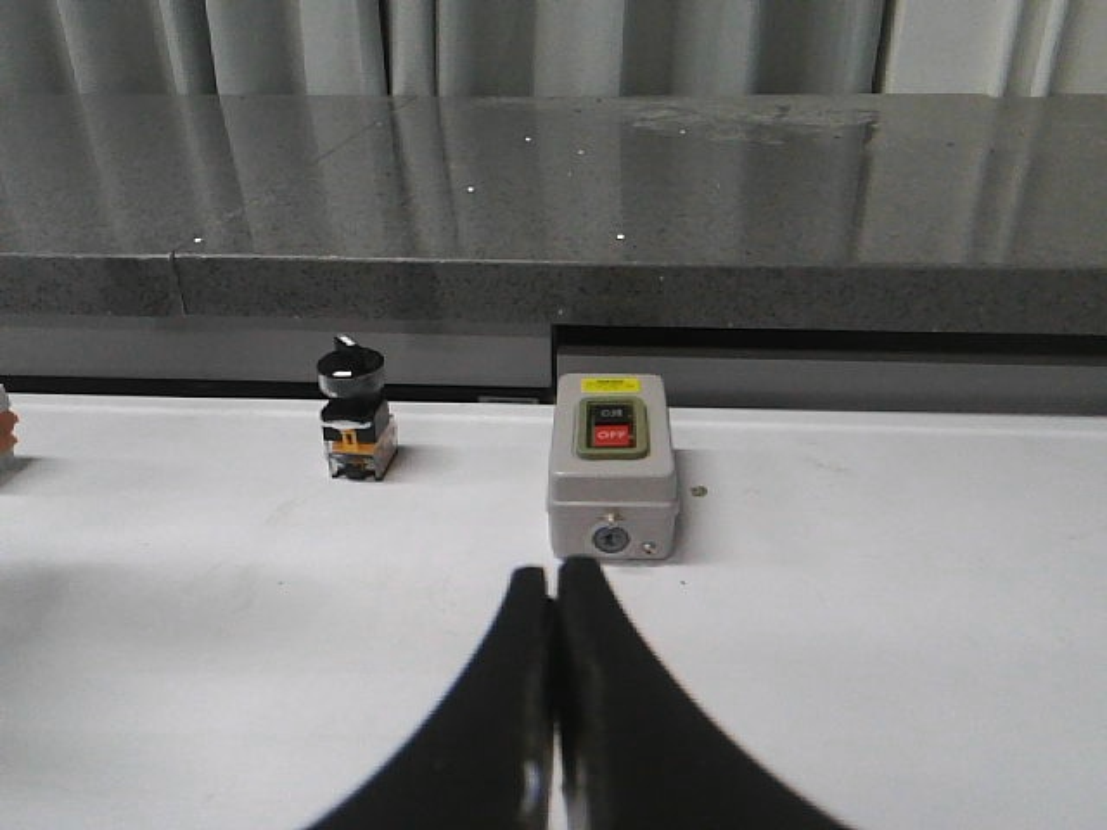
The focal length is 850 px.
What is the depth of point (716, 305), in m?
0.490
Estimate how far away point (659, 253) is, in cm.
50.1
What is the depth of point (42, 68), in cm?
112.9
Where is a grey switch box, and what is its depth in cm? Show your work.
Position in the image: (613, 502)
Edges: (549, 466), (675, 466)
Apparent span = 675 - 549 = 126 px
Real span ≈ 5.7 cm
Depth = focal length × real span / apparent span = 850 × 5.7 / 126 = 38.5 cm
